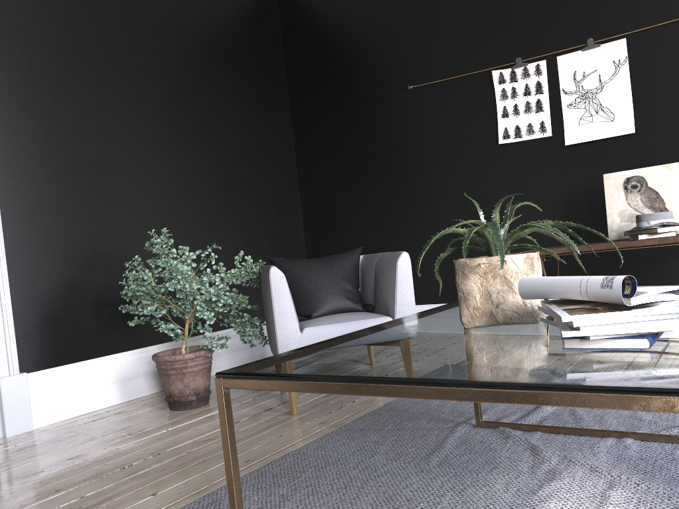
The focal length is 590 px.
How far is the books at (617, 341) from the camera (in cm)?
123.0
